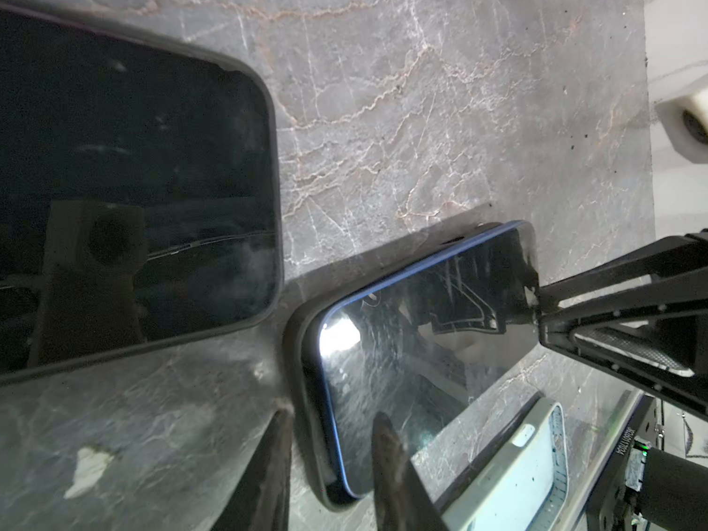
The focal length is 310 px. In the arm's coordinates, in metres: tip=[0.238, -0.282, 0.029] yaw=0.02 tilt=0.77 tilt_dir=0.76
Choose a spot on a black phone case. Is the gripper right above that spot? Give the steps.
Black phone case: pixel (293, 358)
Going straight down, the gripper lands at: (330, 428)
Error right in the image ≈ -0.004 m
Error up in the image ≈ 0.016 m
Image right, in the arm's axes = (cos(yaw), sin(yaw)) = (cos(0.02), sin(0.02)) = (1.000, 0.020)
Image up, in the arm's axes = (-sin(yaw), cos(yaw)) = (-0.020, 1.000)
Move = error right × image right + error up × image up = -0.004 × (1.000, 0.020) + 0.016 × (-0.020, 1.000) = (-0.004, 0.016) m
Target = tip + move = (0.238, -0.282) + (-0.004, 0.016) = (0.234, -0.266) m
Distance to move = √((-0.004)² + 0.016²) = 0.016 m
Lined up (within 0.02 m)? 0.016 < 0.02, so yes
